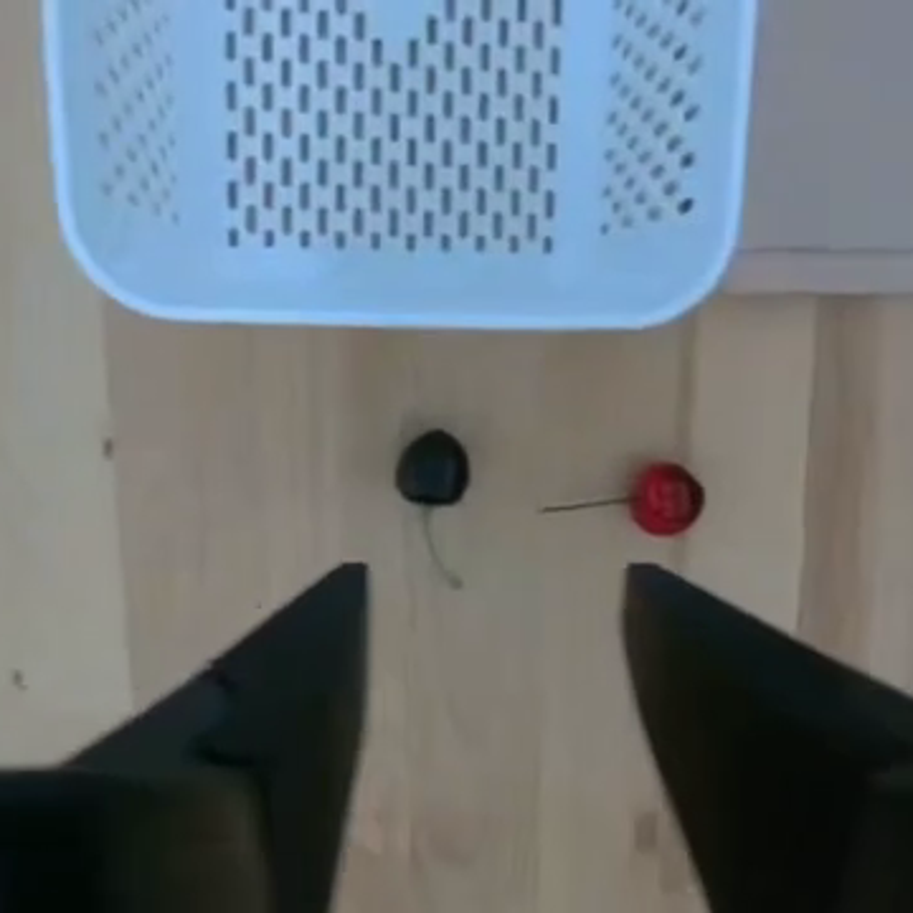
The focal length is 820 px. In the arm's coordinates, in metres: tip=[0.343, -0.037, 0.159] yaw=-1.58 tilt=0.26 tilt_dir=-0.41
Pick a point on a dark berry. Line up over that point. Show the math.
Dark berry: pixel (434, 467)
Going straight down, the gripper lands at: (415, 476)
Error right in the picture ≈ 0.006 m
Error up in the picture ≈ 0.002 m
Picture right, in the arm's axes = (cos(yaw), sin(yaw)) = (cos(-1.58), sin(-1.58)) = (-0.009, -1.000)
Picture up, in the arm's axes = (-sin(yaw), cos(yaw)) = (1.000, -0.009)
Move = error right × picture right + error up × picture up = 0.006 × (-0.009, -1.000) + 0.002 × (1.000, -0.009) = (0.002, -0.006) m
New position = tip + move = (0.343, -0.037) + (0.002, -0.006) = (0.345, -0.043) m
Distance to move = √(0.002² + (-0.006)²) = 0.006 m
Lined up to begin with (within 0.02 m)? 0.006 < 0.02, so yes
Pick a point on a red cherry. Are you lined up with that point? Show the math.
Red cherry: pixel (665, 498)
Going straight down, the gripper lands at: (415, 476)
Error right in the picture ≈ 0.081 m
Error up in the picture ≈ -0.008 m
Picture right, in the arm's axes = (cos(yaw), sin(yaw)) = (cos(-1.58), sin(-1.58)) = (-0.009, -1.000)
Picture up, in the arm's axes = (-sin(yaw), cos(yaw)) = (1.000, -0.009)
Move = error right × picture right + error up × picture up = 0.081 × (-0.009, -1.000) + (-0.008) × (1.000, -0.009) = (-0.009, -0.081) m
New position = tip + move = (0.343, -0.037) + (-0.009, -0.081) = (0.334, -0.118) m
Distance to move = √((-0.009)² + (-0.081)²) = 0.081 m
Lined up (within 0.02 m)? 0.081 ≥ 0.02, so no
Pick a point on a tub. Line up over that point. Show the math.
Tub: pixel (401, 153)
Going straight down, the gripper lands at: (415, 476)
Error right in the picture ≈ -0.003 m
Error up in the picture ≈ 0.097 m
Picture right, in the arm's axes = (cos(yaw), sin(yaw)) = (cos(-1.58), sin(-1.58)) = (-0.009, -1.000)
Picture up, in the arm's axes = (-sin(yaw), cos(yaw)) = (1.000, -0.009)
Move = error right × picture right + error up × picture up = -0.003 × (-0.009, -1.000) + 0.097 × (1.000, -0.009) = (0.097, 0.002) m
New position = tip + move = (0.343, -0.037) + (0.097, 0.002) = (0.440, -0.035) m
Distance to move = √(0.097² + 0.002²) = 0.097 m
Lined up to begin with (within 0.02 m)? 0.097 ≥ 0.02, so no
